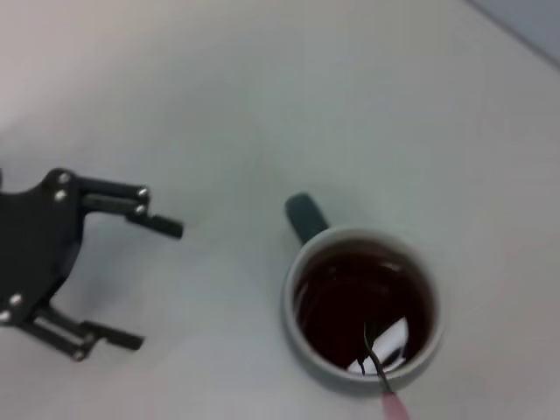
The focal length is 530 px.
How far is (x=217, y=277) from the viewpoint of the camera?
1.177 feet

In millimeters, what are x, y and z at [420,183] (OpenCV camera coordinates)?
(94, -19, 370)

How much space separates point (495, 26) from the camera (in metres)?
0.407

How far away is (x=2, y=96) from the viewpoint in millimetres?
421

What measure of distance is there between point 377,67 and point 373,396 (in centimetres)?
23.6

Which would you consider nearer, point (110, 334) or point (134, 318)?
point (110, 334)

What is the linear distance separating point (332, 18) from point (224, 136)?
129 millimetres

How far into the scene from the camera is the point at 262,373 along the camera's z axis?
0.337 m

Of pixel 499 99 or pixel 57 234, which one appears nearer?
pixel 57 234

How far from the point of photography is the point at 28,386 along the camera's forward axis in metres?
0.346

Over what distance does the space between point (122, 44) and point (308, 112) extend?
0.537ft

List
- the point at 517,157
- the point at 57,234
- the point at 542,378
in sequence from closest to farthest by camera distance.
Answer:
the point at 57,234 → the point at 542,378 → the point at 517,157

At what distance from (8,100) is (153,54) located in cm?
11.9

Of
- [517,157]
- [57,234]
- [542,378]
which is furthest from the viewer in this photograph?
[517,157]

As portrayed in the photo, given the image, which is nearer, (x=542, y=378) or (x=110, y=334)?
(x=110, y=334)

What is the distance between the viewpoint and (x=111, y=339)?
10.56 inches

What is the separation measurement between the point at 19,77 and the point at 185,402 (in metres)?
0.286

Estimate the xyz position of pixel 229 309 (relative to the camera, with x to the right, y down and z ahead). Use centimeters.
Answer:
(-3.7, 6.5, 35.1)

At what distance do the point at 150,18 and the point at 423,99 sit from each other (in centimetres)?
22.9

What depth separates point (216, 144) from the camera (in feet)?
1.287

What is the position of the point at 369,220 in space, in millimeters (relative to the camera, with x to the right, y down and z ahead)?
(57, 7, 363)

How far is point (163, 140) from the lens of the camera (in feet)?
1.303

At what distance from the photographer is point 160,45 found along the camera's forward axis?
1.397ft
